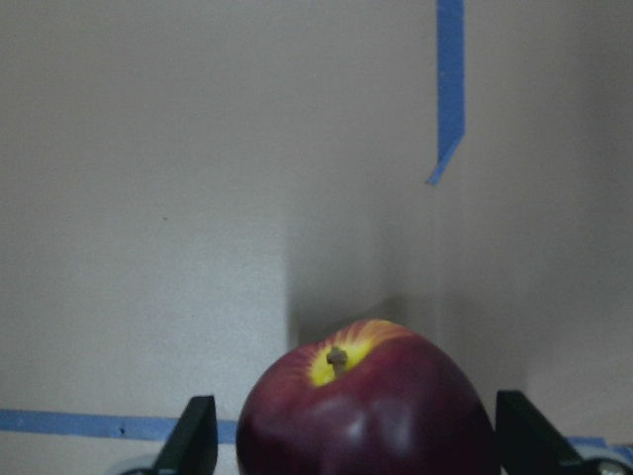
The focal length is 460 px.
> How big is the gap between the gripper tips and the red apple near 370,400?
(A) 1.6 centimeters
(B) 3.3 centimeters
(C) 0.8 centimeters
B
